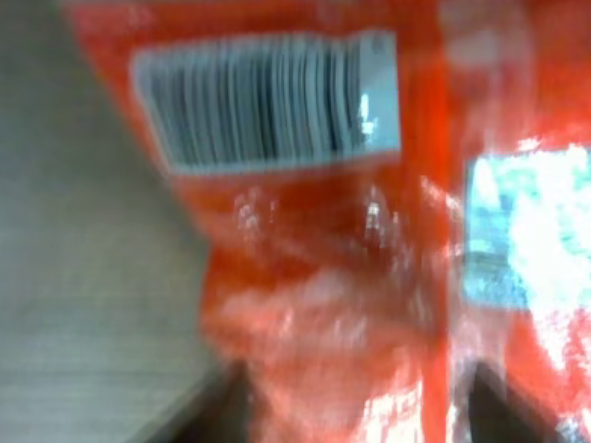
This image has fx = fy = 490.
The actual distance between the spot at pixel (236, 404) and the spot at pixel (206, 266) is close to 6.0 cm.
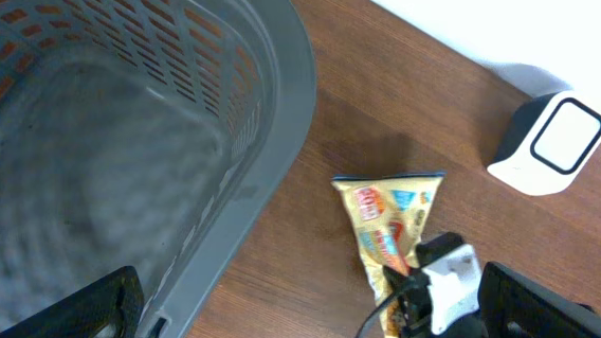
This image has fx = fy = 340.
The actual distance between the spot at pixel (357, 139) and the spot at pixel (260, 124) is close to 31.4 cm.
